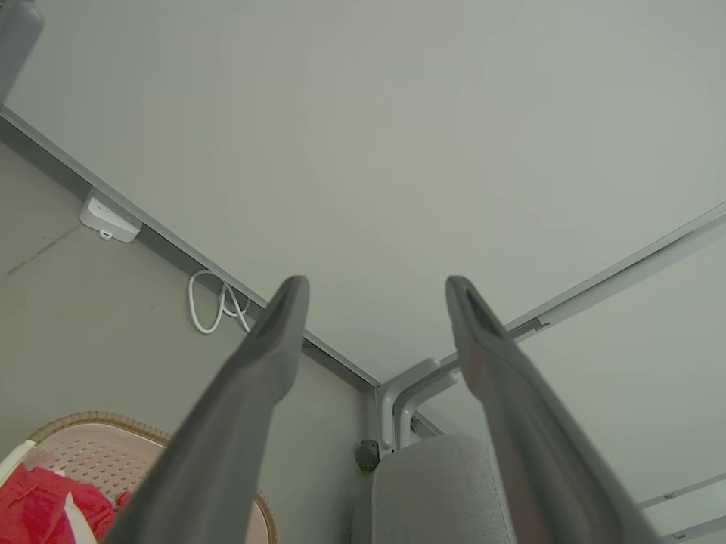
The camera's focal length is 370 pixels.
[request] Where along the depth axis is the clothing at pixel 36,506, counting from the camera?
[reply] approx. 0.367 m
[request] 1 m — is pixel 38,266 closer than that to the camera? Write 1 for yes and 0 for no.
[reply] 1
[request] Is pixel 38,279 farther from the camera than pixel 141,314, or is it the other way around?
[reply] pixel 141,314
[request] quick q: pixel 640,323 under 2 m from the cam? Write 1 for yes and 0 for no.
[reply] 1
[request] Pixel 640,323 and the clothing at pixel 36,506: distance?
[reply] approx. 1.077 m
[request] Could you estimate how far pixel 409,521 is from the camera?
[reply] approx. 0.586 m
[request] From where this photo was taken, how far away is pixel 211,234?
[reply] approx. 0.712 m
